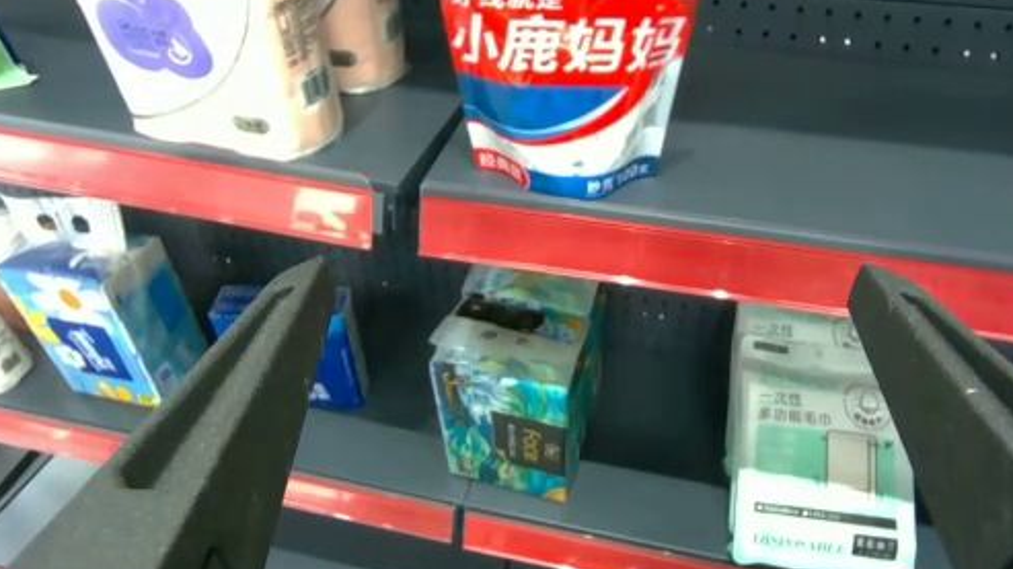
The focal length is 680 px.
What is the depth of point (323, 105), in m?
0.452
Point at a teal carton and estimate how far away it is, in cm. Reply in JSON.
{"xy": [101, 300], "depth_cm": 66.3}
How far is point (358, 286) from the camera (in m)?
0.867
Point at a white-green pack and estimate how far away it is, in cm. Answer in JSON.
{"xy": [822, 510], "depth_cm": 65.4}
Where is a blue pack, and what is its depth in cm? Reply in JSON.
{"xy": [338, 393], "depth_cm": 76.5}
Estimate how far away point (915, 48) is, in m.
0.594
